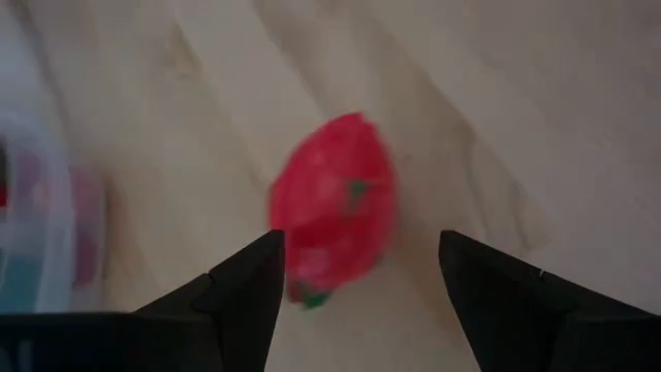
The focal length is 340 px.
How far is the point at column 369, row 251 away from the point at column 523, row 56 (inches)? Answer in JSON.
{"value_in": 4.5}
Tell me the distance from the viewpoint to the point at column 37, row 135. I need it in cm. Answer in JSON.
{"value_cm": 16.1}
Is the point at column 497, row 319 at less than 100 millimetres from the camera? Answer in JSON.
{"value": true}
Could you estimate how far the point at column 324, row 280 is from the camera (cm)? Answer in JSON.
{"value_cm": 11.9}
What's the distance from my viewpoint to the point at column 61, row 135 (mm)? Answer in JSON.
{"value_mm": 200}
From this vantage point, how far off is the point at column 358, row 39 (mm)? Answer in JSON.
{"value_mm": 170}
